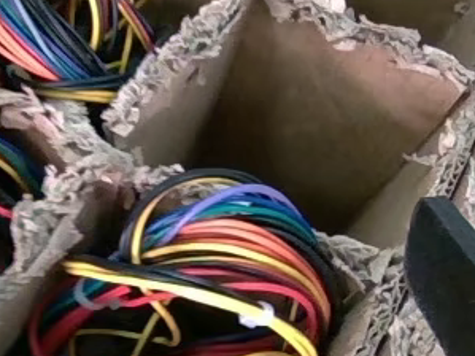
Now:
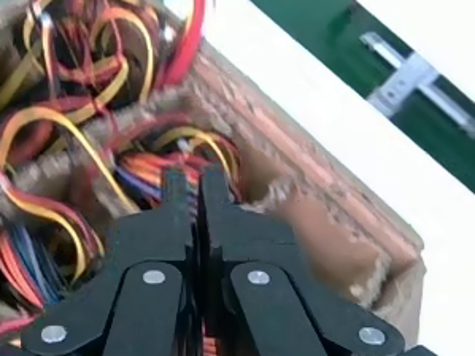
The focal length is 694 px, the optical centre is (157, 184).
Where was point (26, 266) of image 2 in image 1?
[14, 24]
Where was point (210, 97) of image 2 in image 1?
out of view
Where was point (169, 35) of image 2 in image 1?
out of view
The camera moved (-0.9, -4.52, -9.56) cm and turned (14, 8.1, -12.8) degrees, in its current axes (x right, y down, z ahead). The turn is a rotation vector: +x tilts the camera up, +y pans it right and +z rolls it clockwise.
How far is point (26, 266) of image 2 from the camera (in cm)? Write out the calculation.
Match in image 1: (14, 24)
Lens distortion: small
Corrected for the turn = (14, 24) rotated by (-14, -8.1, 12.8) degrees = (-64, 154)
Parallax in y = 154 - 266 = -112 px
Pixels from centre = 154 - 184 = -30 px
Depth = (focal length * move down - pixels from centre * move ahead) / parallax = (694 * (-4.52) - (-30) * (-9.56)) / (-112) = (-3136.88 - 286.8) / (-112) = -3423.68 / (-112) = 30.6 cm
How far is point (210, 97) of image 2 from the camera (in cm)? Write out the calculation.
Match in image 1: out of view, so can't triangulate
Depth ~ 42.3 cm
